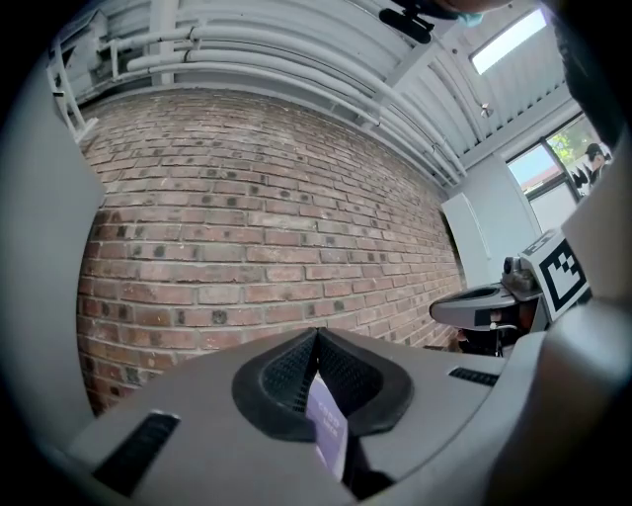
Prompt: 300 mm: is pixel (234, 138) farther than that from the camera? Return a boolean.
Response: true

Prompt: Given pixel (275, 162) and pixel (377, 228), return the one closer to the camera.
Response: pixel (275, 162)

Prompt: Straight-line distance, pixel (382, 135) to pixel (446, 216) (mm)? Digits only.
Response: 1055

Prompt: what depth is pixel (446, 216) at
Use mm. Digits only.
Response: 1228

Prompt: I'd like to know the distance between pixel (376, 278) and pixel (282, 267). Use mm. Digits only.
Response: 392

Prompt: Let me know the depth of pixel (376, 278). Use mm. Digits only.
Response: 597

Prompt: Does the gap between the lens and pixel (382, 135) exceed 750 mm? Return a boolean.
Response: true

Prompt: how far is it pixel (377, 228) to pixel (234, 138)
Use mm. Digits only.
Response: 794

